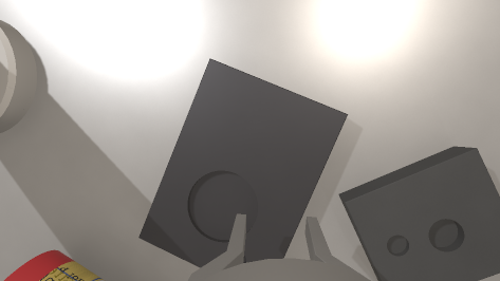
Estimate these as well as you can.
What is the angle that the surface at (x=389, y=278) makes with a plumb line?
90 deg
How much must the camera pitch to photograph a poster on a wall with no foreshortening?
81 deg
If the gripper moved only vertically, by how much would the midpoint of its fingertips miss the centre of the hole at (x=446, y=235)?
3.7 inches
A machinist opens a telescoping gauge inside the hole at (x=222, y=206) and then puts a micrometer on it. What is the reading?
1.8 inches
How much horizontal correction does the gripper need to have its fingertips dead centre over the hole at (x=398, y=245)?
2.8 inches
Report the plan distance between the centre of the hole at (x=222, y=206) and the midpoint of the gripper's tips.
1.4 inches
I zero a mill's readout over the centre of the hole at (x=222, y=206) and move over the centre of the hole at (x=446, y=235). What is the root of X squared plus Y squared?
5.2 inches
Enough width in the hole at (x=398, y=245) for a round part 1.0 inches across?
No
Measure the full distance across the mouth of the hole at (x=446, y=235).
0.7 inches
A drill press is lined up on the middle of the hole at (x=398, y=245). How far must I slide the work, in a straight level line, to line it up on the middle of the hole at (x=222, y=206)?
4.2 inches
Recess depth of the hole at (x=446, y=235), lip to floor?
0.3 inches
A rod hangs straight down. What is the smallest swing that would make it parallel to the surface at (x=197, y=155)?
90 deg
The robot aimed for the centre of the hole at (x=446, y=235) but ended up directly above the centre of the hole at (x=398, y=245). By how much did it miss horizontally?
1.0 inches
